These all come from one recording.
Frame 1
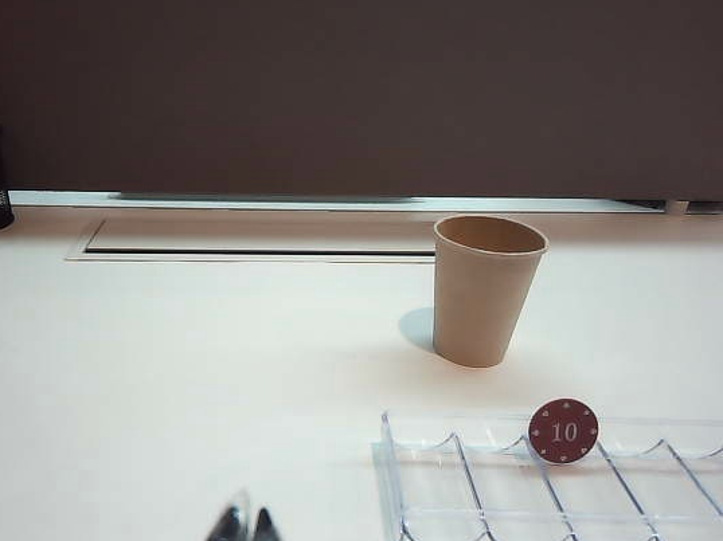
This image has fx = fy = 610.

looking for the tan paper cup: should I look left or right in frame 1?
right
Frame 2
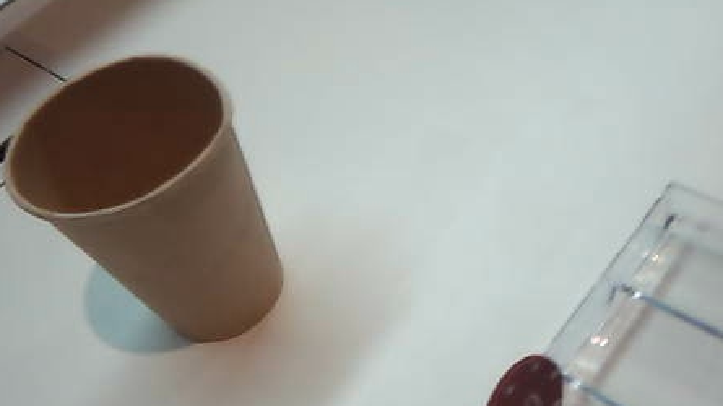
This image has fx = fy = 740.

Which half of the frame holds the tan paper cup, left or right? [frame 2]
left
